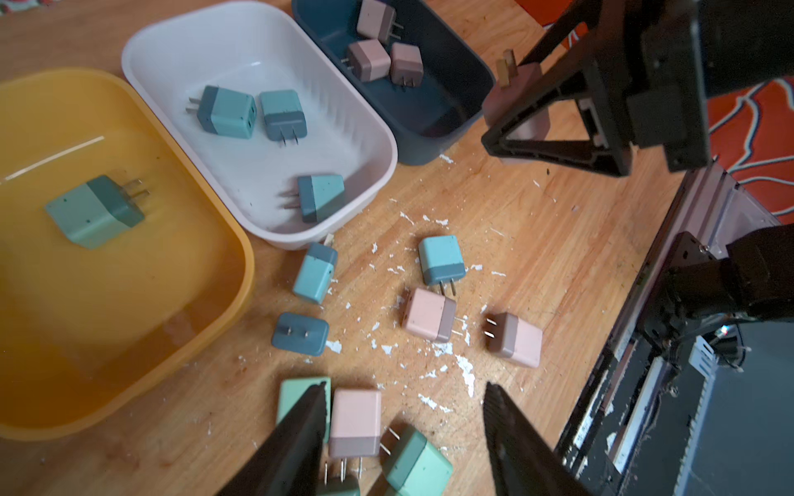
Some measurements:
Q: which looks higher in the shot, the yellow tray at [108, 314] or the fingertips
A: the yellow tray at [108, 314]
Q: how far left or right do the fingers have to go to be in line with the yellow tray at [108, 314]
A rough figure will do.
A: left 24 cm
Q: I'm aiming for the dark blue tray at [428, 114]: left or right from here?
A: right
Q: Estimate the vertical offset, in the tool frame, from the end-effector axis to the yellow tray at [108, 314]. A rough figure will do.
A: down 7 cm
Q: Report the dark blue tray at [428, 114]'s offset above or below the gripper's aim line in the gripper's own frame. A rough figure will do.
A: up 6 cm
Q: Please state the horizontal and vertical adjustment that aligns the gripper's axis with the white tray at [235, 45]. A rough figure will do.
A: left 19 cm, up 13 cm
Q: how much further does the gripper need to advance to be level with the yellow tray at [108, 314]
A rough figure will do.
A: roughly 12 cm
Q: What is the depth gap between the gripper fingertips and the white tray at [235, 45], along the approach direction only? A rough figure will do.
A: roughly 31 cm
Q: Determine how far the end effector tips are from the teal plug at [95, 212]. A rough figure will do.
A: roughly 29 cm
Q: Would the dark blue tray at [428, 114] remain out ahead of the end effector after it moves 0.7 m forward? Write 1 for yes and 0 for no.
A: 0
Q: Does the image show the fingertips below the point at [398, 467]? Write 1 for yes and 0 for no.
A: 0
